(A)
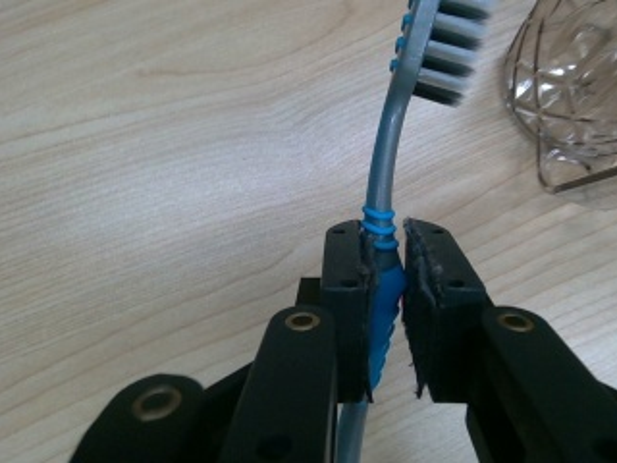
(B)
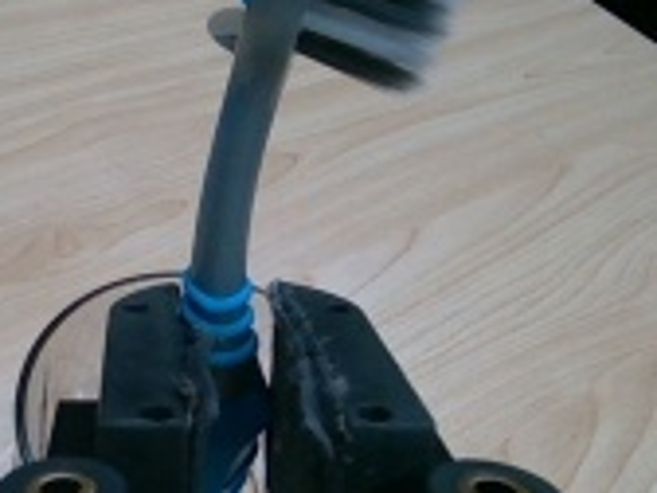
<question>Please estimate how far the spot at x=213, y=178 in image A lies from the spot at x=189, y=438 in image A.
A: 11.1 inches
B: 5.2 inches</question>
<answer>B: 5.2 inches</answer>
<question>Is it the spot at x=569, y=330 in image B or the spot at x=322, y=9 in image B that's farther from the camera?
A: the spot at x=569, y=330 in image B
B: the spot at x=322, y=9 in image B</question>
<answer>A: the spot at x=569, y=330 in image B</answer>
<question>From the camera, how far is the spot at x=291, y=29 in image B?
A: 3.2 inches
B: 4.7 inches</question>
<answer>A: 3.2 inches</answer>
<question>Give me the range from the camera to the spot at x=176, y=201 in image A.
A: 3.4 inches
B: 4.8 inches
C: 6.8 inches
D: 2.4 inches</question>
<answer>C: 6.8 inches</answer>
